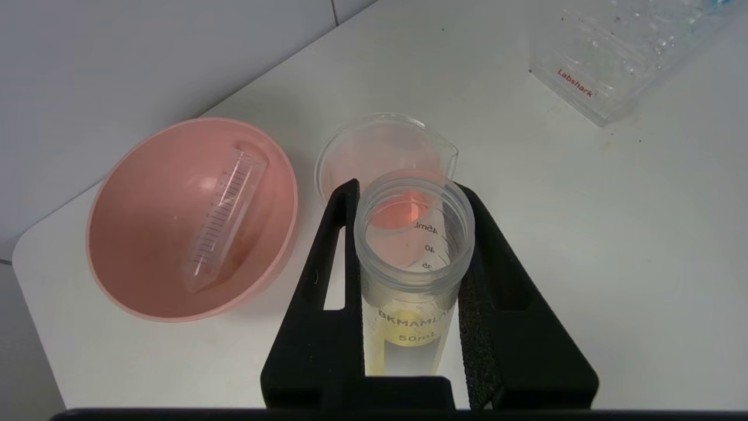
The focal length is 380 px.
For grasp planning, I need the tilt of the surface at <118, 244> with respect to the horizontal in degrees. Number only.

74

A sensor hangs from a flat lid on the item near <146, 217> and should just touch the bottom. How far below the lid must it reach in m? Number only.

0.07

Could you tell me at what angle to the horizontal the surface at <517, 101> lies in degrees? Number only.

0

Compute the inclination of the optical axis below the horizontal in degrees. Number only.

69

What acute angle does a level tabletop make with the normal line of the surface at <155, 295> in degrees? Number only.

16

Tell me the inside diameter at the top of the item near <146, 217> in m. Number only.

0.14

